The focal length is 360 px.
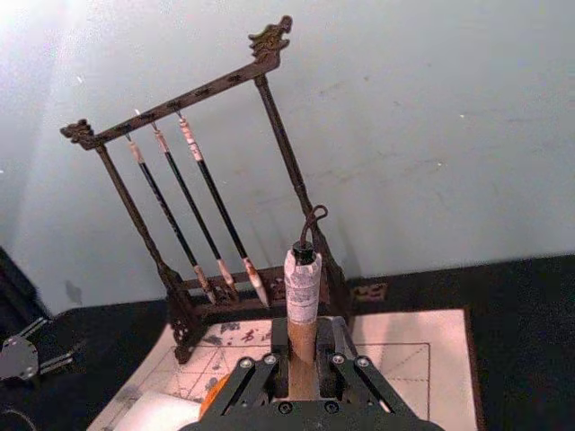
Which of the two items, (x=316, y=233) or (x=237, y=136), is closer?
(x=316, y=233)

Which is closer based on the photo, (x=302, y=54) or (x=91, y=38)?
(x=302, y=54)

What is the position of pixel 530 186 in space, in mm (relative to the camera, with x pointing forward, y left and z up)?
(424, -296, 36)

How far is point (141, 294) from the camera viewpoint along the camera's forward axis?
0.787 meters

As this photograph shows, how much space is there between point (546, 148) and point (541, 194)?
58 mm

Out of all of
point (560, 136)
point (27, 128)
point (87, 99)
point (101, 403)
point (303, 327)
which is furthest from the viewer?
point (27, 128)

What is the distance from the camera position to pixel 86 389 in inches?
22.22

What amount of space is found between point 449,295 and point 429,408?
165mm

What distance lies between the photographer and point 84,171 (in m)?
0.666

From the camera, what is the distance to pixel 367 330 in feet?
1.466

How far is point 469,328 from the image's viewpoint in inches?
15.22

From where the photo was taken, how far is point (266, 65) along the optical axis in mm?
354

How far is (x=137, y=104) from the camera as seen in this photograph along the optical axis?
1.832ft

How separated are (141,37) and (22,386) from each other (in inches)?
19.39

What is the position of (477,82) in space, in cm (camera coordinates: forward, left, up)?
(39.1, -21.4, 15.0)

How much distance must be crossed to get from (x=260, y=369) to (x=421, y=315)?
35.8 centimetres

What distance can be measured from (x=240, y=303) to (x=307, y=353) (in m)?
0.370

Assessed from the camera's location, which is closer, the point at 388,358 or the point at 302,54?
the point at 388,358

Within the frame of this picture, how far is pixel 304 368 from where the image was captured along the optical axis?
0.150 m

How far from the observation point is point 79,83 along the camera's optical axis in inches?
22.65

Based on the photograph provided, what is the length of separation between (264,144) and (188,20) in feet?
0.629

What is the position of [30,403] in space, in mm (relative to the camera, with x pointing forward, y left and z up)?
(595, 431, -318)

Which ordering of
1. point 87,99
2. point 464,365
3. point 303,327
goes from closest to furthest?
point 303,327 < point 464,365 < point 87,99
